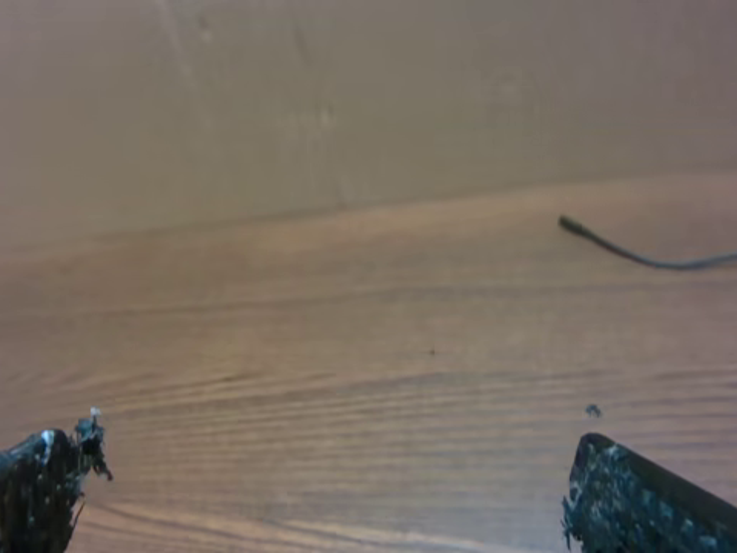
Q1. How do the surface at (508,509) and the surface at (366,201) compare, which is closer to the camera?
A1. surface at (508,509)

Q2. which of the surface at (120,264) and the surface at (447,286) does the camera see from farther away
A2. surface at (120,264)

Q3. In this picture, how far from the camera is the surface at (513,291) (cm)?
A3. 42.9

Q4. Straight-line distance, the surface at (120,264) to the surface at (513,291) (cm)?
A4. 48.1

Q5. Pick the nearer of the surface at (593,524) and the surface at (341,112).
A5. surface at (593,524)

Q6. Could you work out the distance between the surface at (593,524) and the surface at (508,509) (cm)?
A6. 22.1

